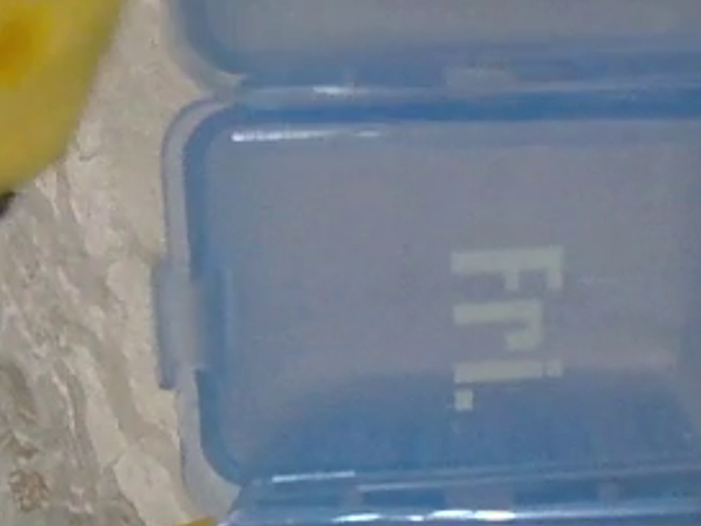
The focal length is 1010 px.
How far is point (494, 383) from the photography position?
6.6 centimetres

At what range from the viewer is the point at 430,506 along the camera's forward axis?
69 millimetres

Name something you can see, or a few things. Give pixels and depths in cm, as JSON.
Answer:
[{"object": "pale blue pill box", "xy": [478, 311], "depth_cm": 6.5}]

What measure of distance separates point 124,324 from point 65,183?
5.6cm

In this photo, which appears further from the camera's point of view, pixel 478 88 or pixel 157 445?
pixel 157 445

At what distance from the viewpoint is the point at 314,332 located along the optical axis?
0.067 m

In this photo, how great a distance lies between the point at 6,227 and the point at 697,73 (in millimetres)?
352

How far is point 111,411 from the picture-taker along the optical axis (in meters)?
0.346

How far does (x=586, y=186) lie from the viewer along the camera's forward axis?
62 mm

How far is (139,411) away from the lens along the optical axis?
0.336m

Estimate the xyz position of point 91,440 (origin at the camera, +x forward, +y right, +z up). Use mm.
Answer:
(355, -86, -59)

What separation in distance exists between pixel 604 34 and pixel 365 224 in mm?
19

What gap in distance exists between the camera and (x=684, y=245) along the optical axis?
0.062 meters

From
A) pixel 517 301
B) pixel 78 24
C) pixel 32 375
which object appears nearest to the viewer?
pixel 78 24

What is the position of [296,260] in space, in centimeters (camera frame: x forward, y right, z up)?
(6.6, -0.3, 0.0)

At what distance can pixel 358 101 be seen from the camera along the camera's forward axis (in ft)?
0.207

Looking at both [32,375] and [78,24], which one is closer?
[78,24]

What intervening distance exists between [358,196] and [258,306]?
0.010 metres
